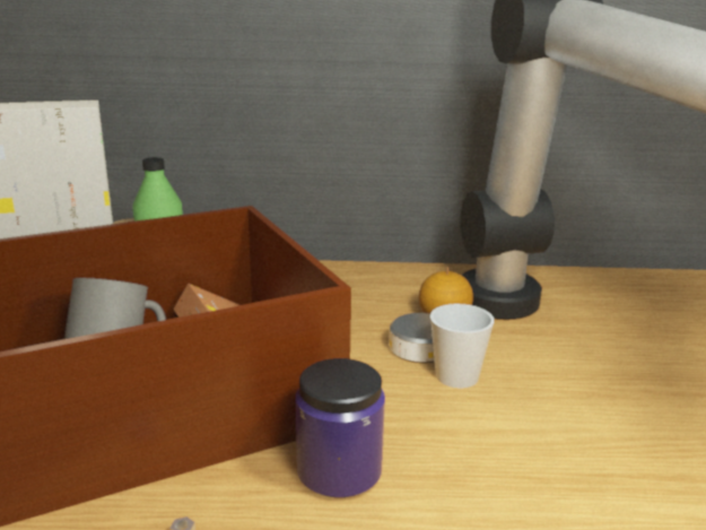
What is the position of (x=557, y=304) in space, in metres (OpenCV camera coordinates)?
(0.316, 0.061, 1.103)

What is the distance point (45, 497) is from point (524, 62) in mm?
724

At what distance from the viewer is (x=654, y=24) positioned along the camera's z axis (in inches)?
30.03

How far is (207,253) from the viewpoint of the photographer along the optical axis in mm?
968

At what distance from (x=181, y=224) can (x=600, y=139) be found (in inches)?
28.79

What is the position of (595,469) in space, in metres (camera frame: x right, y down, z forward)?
(0.252, 0.212, 0.738)

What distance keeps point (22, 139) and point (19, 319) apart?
22.4 cm

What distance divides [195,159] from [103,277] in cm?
40.4

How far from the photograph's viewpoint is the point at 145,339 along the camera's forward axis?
652 millimetres

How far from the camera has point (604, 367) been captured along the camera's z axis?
92.9 centimetres

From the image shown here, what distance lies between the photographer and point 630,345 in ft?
3.24

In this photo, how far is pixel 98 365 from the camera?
2.101ft

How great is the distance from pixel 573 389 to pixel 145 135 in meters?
0.82

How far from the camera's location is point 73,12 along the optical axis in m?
1.17

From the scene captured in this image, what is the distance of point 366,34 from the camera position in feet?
3.86

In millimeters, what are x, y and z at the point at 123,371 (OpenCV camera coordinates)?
(-208, 97, 653)

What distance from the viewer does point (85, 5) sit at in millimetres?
1169
